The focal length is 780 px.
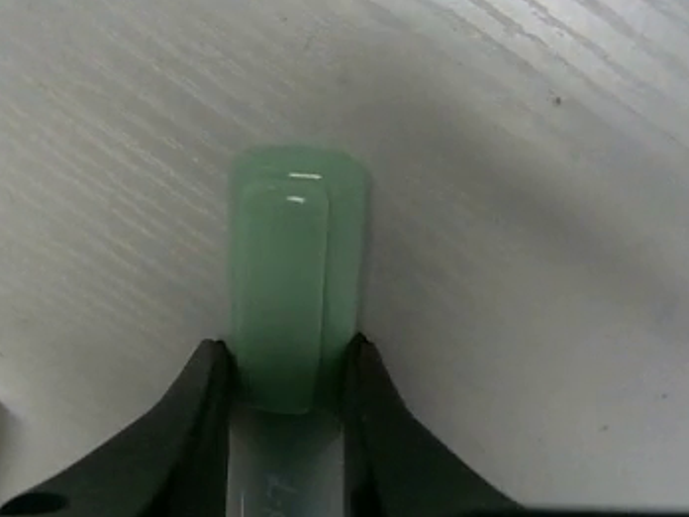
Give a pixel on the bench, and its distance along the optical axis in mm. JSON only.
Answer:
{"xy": [585, 26], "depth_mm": 131}

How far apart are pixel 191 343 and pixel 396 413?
0.192 feet

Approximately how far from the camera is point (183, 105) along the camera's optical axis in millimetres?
139

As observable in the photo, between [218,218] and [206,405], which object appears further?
[218,218]

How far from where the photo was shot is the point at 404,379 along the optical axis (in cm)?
15.0

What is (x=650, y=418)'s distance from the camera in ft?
0.49

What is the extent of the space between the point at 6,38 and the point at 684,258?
0.420 ft

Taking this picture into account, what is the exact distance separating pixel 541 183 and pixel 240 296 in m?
0.06

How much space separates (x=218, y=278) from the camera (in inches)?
5.80

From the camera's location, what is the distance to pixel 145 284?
0.15m

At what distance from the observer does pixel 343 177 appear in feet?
0.45

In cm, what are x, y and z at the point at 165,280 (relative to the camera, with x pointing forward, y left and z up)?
(14.8, 3.4, -0.4)

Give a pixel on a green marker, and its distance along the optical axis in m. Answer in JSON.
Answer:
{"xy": [288, 304], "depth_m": 0.137}

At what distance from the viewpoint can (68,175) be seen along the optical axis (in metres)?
0.14

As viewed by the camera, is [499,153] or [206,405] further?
[499,153]

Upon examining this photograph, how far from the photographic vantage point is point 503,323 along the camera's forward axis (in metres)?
0.15

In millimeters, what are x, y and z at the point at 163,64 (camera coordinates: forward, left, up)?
(137, 32, 34)

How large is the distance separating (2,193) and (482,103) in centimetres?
9.1

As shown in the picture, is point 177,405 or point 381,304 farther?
point 381,304
